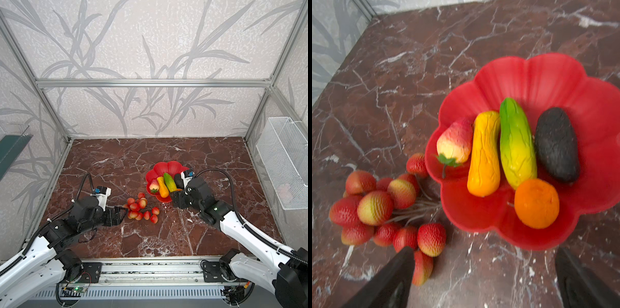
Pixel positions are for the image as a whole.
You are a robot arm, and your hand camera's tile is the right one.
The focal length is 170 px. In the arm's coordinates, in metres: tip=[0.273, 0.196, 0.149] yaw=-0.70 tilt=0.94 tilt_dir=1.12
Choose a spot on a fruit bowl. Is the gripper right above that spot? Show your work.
Fruit bowl: at (549, 74)
Where the gripper would land: (510, 246)
Offset right in the picture: about 0.071 m
Offset up in the picture: about 0.214 m
Picture right, in the arm's axes = (cos(yaw), sin(yaw)) = (cos(-0.70), sin(-0.70)) = (0.765, -0.644)
Picture up, in the arm's axes = (-sin(yaw), cos(yaw)) = (0.644, 0.765)
Move = offset right * picture right + offset up * picture up = 0.071 * (0.765, -0.644) + 0.214 * (0.644, 0.765) = (0.192, 0.118) m
Target = tip + move = (0.273, 0.196) + (0.192, 0.118) = (0.465, 0.314) m
Distance to move = sqrt(0.192^2 + 0.118^2) = 0.225 m
Lined up (within 0.02 m)? 0.225 >= 0.02, so no
